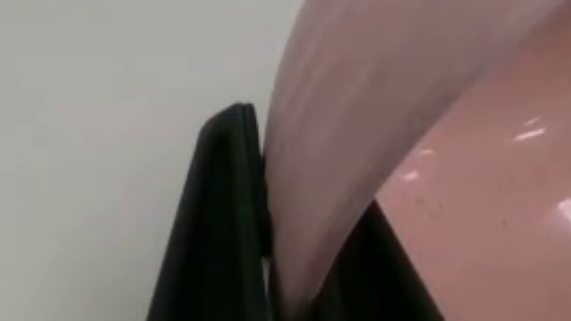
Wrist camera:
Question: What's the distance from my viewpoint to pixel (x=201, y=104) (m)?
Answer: around 0.40 m

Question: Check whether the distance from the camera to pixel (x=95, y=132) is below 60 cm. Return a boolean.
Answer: true

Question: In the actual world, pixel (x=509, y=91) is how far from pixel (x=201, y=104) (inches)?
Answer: around 11 in

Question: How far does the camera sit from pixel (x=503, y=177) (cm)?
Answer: around 16 cm

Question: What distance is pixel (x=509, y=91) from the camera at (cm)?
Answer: around 15 cm

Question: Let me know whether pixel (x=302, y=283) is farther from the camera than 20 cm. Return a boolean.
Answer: false

